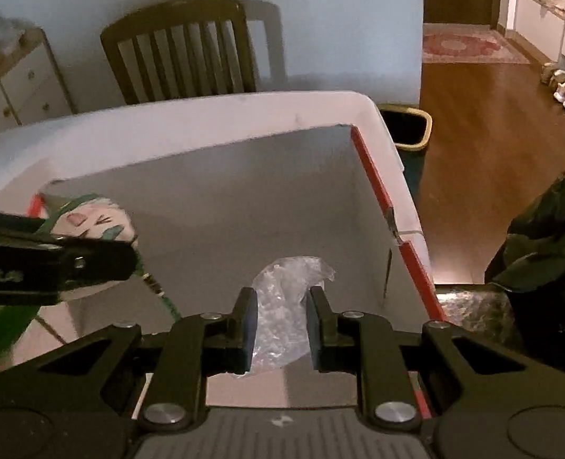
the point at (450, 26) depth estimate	97 inches.
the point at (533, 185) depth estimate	55 inches.
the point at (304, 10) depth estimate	43 inches.
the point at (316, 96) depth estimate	21 inches.
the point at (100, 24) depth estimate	43 inches.
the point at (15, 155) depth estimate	22 inches.
